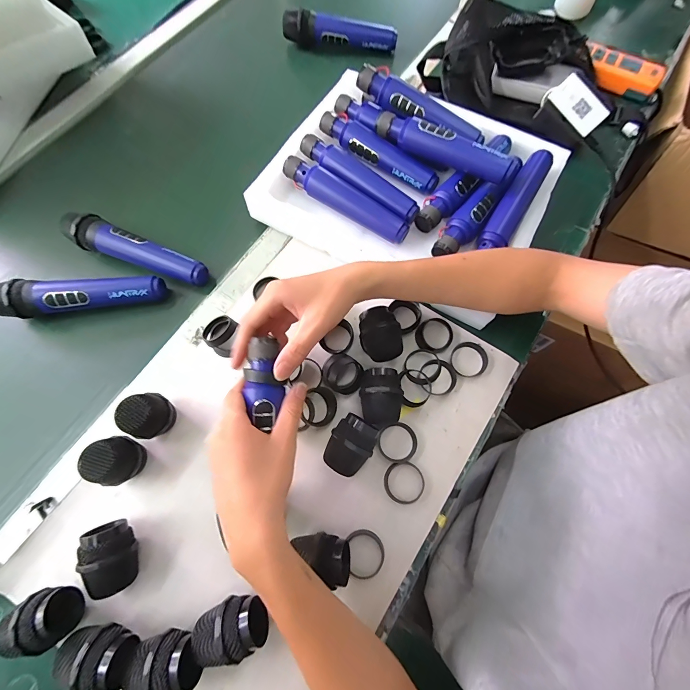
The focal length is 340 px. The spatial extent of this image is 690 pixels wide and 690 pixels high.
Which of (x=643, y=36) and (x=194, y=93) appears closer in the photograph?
(x=194, y=93)

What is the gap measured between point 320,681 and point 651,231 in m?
0.848

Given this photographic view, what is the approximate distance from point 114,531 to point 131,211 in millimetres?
473

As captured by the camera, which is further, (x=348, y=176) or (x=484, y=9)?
(x=484, y=9)

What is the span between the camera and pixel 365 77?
18.12 inches

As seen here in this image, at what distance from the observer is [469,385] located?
0.408m

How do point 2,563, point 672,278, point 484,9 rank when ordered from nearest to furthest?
point 672,278 < point 2,563 < point 484,9

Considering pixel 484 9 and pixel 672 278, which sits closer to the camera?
pixel 672 278

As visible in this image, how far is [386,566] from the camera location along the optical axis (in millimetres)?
350

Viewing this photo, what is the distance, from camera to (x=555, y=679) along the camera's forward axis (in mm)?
269

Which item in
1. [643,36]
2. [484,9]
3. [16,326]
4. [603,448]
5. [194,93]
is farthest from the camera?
[643,36]

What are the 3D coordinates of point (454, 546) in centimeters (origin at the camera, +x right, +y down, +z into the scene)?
(14.9, 27.5, 45.9)

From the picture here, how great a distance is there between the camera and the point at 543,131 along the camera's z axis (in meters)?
0.520

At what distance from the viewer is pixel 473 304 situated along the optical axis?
1.237ft

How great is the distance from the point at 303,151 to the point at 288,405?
0.374 meters

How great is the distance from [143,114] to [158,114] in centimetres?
2.5

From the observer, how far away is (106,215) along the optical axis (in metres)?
0.531

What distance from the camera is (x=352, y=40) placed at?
1.966 ft

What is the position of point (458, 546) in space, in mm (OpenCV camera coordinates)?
(155, 275, 458)

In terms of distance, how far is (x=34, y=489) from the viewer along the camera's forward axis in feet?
1.239

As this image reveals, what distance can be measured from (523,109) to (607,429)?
1.738ft

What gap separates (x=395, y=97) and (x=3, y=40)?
0.544 m

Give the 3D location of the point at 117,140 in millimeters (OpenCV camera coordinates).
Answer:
(-379, -341, 559)
